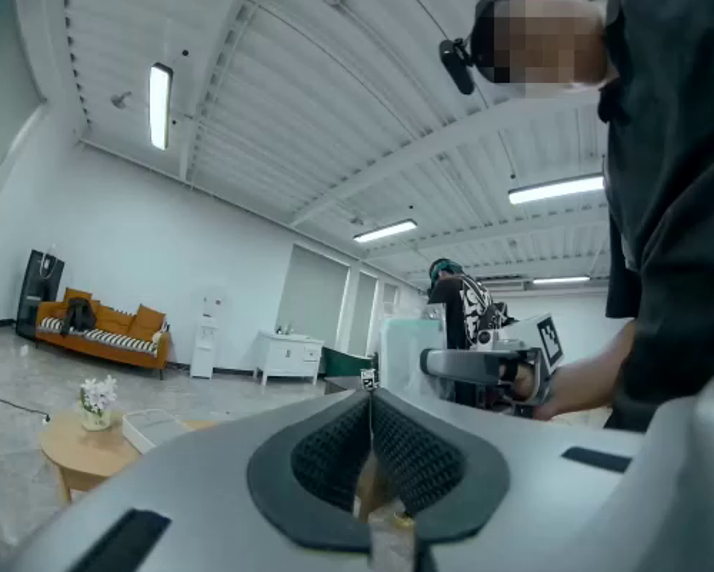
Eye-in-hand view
Q: Let me know whether pixel (369,142) is farther from the camera than 300 centimeters. Write 1 for yes and 0 for no.
A: 0
Q: which one closer to camera, pixel (330,326) or pixel (500,149)?
A: Measured from the camera, the closer of pixel (330,326) and pixel (500,149) is pixel (500,149).
Q: Compute the norm of the vector from pixel (330,326) to pixel (406,146).
A: Pixel (406,146) lies at a distance from pixel (330,326) of about 377 centimeters.
Q: I'd like to know which is nearer the camera: pixel (509,107) or pixel (406,146).
A: When pixel (509,107) and pixel (406,146) are compared by distance to the camera, the closer is pixel (509,107).
Q: Is pixel (270,311) more distant from the camera than 240 centimeters? Write 1 for yes and 0 for no.
A: 1
Q: If I drew a straight line from pixel (509,107) to pixel (491,172), how long would it be?
A: A string stretched from pixel (509,107) to pixel (491,172) would measure 90 centimeters.
Q: What's the distance between pixel (270,311) and pixel (500,149)?
A: The straight-line distance between pixel (270,311) and pixel (500,149) is 410 centimeters.
Q: I want to know how far pixel (491,172) is from the camera.
A: Pixel (491,172) has a depth from the camera of 201 centimeters.
